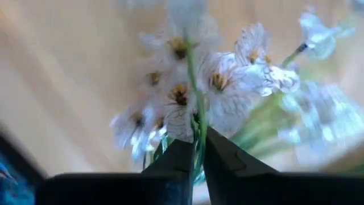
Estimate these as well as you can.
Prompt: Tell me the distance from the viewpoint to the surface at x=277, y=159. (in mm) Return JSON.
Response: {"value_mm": 186}

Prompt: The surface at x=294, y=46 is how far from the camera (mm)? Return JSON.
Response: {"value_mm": 147}

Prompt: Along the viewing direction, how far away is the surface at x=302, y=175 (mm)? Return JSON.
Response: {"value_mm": 34}

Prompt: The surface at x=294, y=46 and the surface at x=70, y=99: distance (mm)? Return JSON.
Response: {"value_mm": 215}

